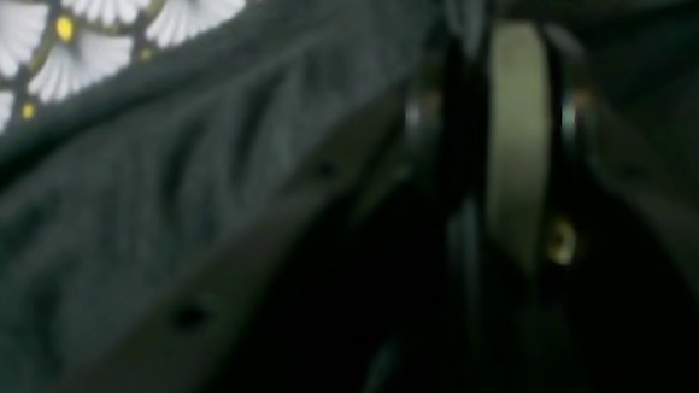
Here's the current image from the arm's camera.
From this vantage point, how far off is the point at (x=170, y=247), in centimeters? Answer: around 17.0 cm
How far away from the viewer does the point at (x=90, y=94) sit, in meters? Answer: around 0.190 m
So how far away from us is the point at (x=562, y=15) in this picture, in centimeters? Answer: around 15.6 cm
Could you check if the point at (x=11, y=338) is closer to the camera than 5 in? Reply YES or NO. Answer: NO
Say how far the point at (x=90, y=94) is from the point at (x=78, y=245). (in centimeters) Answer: around 4.1 cm
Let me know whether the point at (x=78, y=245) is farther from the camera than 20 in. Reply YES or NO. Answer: NO
